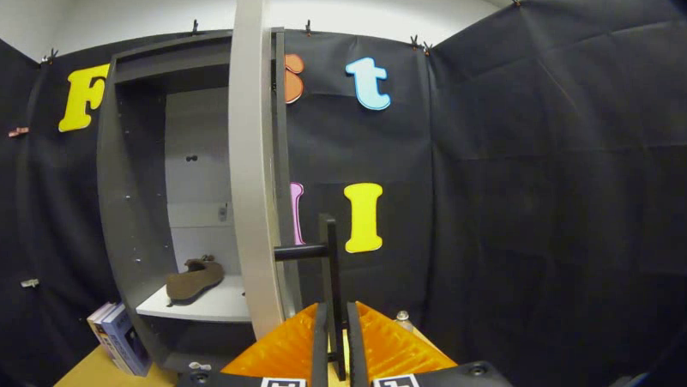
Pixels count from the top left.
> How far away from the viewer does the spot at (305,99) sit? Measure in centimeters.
Approximately 36.5 centimeters
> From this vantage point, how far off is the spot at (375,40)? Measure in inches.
Approximately 15.4 inches
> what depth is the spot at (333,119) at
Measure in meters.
Approximately 0.376 meters
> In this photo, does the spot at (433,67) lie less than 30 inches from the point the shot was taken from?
Yes
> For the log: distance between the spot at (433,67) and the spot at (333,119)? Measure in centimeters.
Approximately 21.1 centimeters
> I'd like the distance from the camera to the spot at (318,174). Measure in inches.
Approximately 14.7 inches
